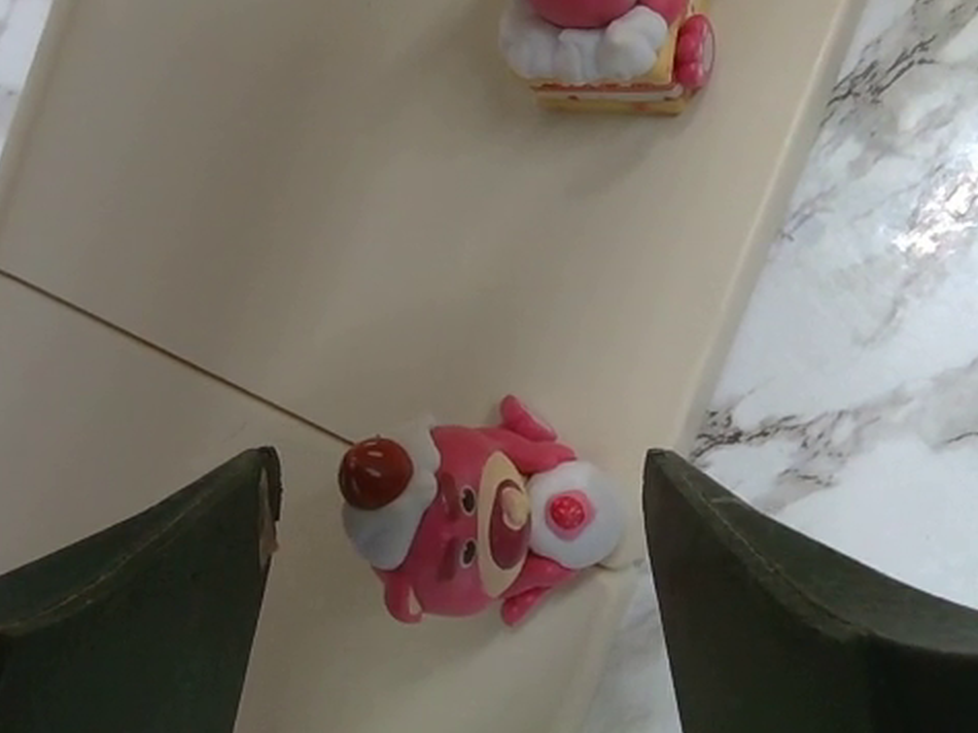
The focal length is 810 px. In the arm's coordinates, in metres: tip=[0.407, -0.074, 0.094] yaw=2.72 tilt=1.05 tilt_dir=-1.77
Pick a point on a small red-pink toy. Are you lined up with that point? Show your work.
Small red-pink toy: at (480, 526)
Going straight down, the gripper lands at: (459, 469)
Gap right in the image ≈ 0.004 m
Gap up in the image ≈ -0.010 m
Image right, in the arm's axes = (cos(yaw), sin(yaw)) = (cos(2.72), sin(2.72)) = (-0.912, 0.409)
Image up, in the arm's axes = (-sin(yaw), cos(yaw)) = (-0.409, -0.912)
Move = gap right × image right + gap up × image up = 0.004 × (-0.912, 0.409) + (-0.010) × (-0.409, -0.912) = (0.000, 0.011) m
Target = tip + move = (0.407, -0.074) + (0.000, 0.011) = (0.407, -0.063) m
Length of the move = √(0.000² + 0.011²) = 0.011 m
Lined up (within 0.02 m)? 0.011 < 0.02, so yes
